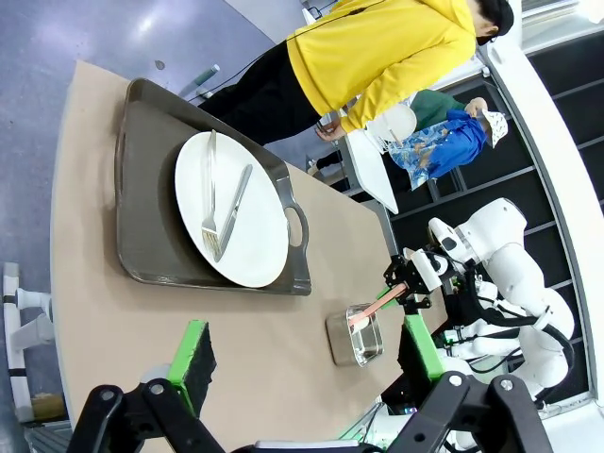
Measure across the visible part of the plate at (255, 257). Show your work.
Real span ~ 25.0 cm
Edge pixels: (194, 136), (268, 284)
Span in pixels = sqrt((268 - 194)**2 + (284 - 136)**2) = 165 px
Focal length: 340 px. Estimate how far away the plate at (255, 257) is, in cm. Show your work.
Distance = focal length * real span / span in pixels = 340 * 25.0 / 165 = 51.5 cm
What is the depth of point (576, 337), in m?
3.048
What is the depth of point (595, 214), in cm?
299.7
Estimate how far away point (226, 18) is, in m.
2.709
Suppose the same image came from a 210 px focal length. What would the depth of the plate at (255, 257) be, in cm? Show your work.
Distance = focal length * real span / span in pixels = 210 * 25.0 / 165 = 31.8 cm
